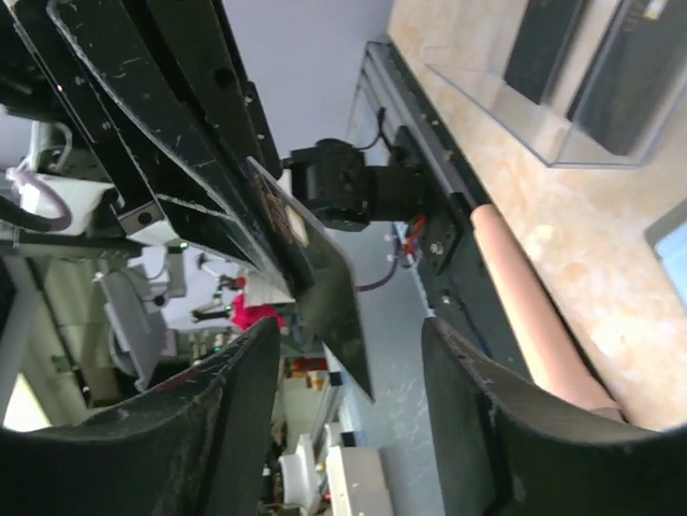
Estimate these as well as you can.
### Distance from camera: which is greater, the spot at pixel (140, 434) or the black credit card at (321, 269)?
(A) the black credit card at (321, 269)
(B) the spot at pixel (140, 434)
(A) the black credit card at (321, 269)

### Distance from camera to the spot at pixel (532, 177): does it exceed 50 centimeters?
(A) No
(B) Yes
(A) No

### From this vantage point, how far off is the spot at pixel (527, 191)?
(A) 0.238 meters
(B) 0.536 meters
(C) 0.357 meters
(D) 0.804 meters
(C) 0.357 meters

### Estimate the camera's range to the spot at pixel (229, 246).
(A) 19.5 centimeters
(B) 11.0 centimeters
(A) 19.5 centimeters

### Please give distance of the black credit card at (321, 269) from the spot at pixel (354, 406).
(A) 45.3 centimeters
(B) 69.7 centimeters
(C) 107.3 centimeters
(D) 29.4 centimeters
(B) 69.7 centimeters

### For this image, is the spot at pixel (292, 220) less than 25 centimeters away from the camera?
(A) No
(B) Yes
(B) Yes

